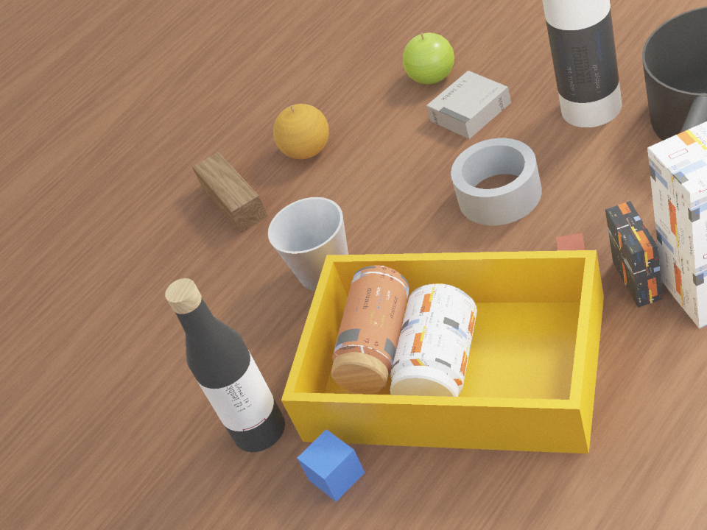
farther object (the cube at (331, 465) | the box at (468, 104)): the box
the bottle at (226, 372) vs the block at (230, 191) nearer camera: the bottle
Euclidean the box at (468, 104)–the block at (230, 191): 0.33 m
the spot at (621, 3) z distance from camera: 1.55 m
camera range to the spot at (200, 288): 1.38 m
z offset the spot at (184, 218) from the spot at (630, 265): 0.34 m
